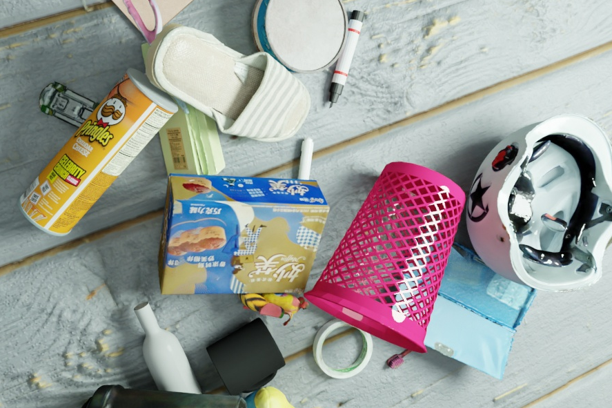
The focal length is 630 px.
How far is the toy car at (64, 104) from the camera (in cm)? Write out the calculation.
Opposite edges: (41, 91), (88, 116)
True size parallel to the image plane ≈ 6.8 cm
Size in pixels = √((88 − 41)² + (116 − 91)²) = 53 px
Depth = focal length × true size ÷ size in pixels = 630 × 6.8 ÷ 53 = 80.8 cm
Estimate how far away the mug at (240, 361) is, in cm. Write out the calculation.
Opposite edges: (218, 374), (276, 343)
True size parallel to the image plane ≈ 9.4 cm
Size in pixels = √((276 − 218)² + (374 − 343)²) = 66 px
Depth = focal length × true size ÷ size in pixels = 630 × 9.4 ÷ 66 = 89.7 cm
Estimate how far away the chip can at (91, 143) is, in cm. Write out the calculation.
Opposite edges: (154, 87), (34, 225)
True size parallel to the image plane ≈ 22.5 cm
Size in pixels = √((154 − 34)² + (225 − 87)²) = 183 px
Depth = focal length × true size ÷ size in pixels = 630 × 22.5 ÷ 183 = 77.5 cm
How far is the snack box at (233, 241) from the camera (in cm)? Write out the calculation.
Opposite edges: (161, 233), (322, 233)
True size parallel to the image plane ≈ 21.6 cm
Size in pixels = 322 − 161 = 161 px
Depth = focal length × true size ÷ size in pixels = 630 × 21.6 ÷ 161 = 84.5 cm
